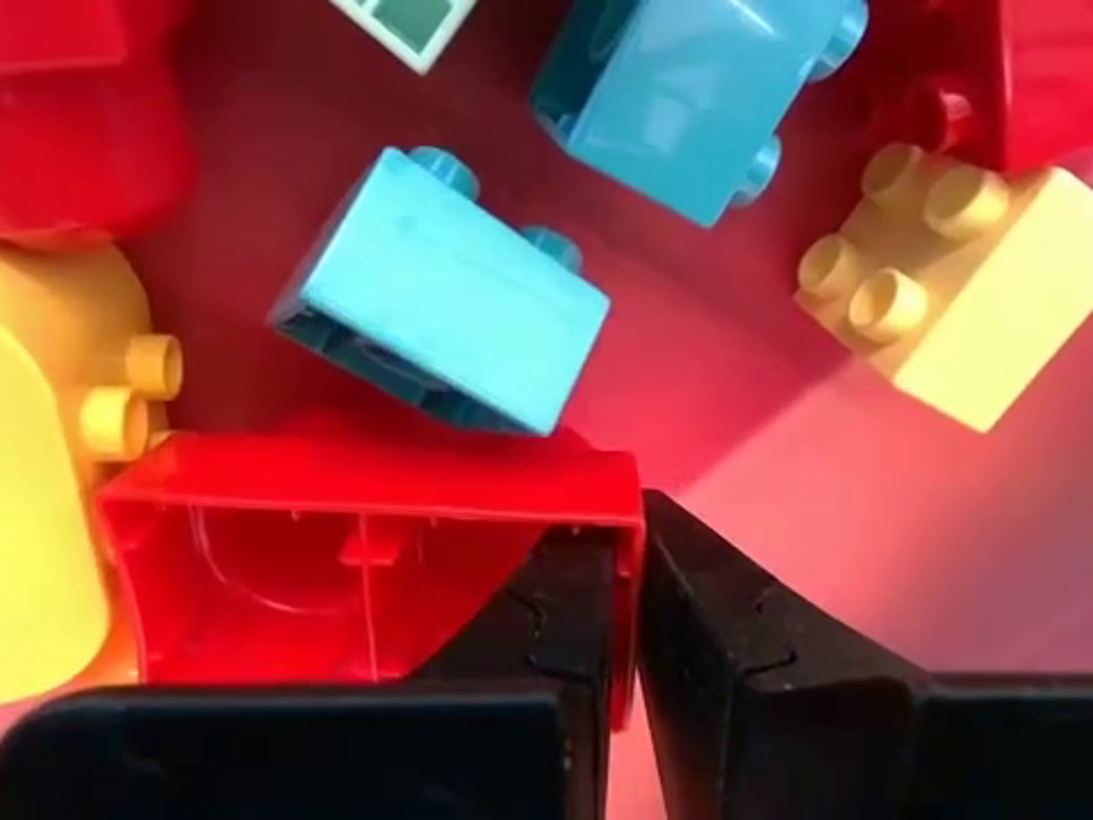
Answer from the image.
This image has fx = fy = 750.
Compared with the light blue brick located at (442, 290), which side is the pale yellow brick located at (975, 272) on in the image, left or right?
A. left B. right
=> B
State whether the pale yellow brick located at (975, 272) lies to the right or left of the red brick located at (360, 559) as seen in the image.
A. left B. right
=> B
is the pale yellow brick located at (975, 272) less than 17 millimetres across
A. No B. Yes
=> A
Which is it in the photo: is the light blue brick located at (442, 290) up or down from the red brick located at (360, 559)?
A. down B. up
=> B
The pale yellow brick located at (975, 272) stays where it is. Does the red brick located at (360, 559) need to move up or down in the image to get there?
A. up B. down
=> A
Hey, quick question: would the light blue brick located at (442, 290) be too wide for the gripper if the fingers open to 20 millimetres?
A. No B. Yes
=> B
